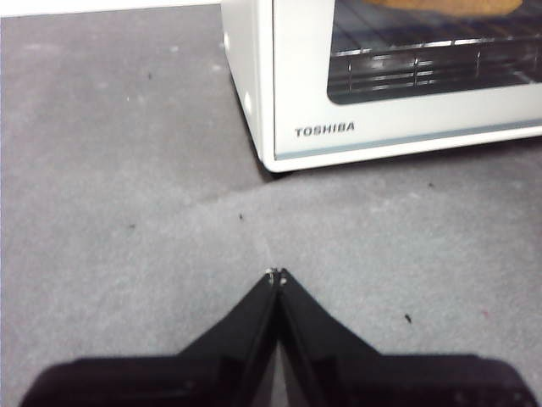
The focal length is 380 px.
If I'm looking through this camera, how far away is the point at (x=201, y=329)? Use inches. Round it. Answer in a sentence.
The range from the camera to the point at (x=201, y=329) is 8 in.
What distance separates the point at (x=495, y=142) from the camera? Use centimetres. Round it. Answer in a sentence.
From where the picture was taken, the point at (x=495, y=142) is about 33 cm away.
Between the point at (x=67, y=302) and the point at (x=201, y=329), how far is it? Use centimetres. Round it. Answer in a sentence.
The vector from the point at (x=201, y=329) to the point at (x=67, y=302) has a length of 8 cm.
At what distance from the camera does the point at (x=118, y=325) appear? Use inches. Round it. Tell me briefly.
The depth of the point at (x=118, y=325) is 8 in.
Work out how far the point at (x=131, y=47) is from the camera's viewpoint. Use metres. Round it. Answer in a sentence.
The range from the camera to the point at (x=131, y=47) is 0.50 m.
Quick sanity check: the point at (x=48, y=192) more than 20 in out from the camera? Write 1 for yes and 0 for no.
0
